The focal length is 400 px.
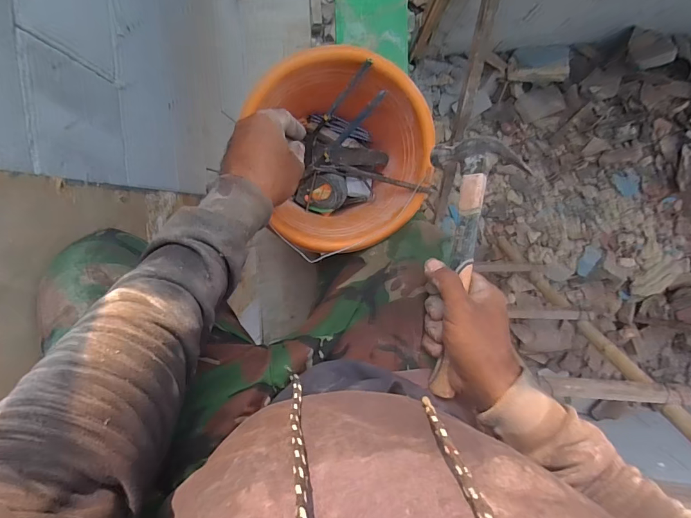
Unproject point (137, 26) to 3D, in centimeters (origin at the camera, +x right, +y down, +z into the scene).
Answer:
(-37.9, -42.2, 68.6)

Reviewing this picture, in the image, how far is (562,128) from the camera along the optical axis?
2478mm

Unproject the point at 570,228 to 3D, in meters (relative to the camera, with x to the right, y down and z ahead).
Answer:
(1.351, -0.185, 2.531)

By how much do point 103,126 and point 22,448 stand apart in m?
0.516

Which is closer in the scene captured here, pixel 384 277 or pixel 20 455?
pixel 20 455

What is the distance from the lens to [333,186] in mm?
604

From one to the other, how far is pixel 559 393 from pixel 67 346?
4.853ft

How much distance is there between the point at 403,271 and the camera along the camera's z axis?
0.472 meters

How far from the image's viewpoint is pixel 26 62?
0.427 m

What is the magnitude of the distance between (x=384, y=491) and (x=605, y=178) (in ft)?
9.112

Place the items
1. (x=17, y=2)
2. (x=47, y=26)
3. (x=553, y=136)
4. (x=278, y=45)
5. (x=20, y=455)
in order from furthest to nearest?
1. (x=553, y=136)
2. (x=278, y=45)
3. (x=47, y=26)
4. (x=17, y=2)
5. (x=20, y=455)

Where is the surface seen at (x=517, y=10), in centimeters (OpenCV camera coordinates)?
(84.5, -123.4, 204.9)

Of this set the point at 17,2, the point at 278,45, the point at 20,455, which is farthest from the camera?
the point at 278,45

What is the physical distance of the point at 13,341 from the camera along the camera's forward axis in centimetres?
36.8

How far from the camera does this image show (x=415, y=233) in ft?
1.682

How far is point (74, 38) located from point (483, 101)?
2.467m

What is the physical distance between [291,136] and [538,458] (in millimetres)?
406

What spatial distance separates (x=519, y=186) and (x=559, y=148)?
0.307 m

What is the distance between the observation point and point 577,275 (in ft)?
8.477

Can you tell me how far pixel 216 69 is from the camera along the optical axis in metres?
1.200

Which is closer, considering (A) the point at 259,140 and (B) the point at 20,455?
(B) the point at 20,455

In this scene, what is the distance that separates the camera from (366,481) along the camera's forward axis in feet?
0.815

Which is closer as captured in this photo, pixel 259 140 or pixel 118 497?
pixel 118 497
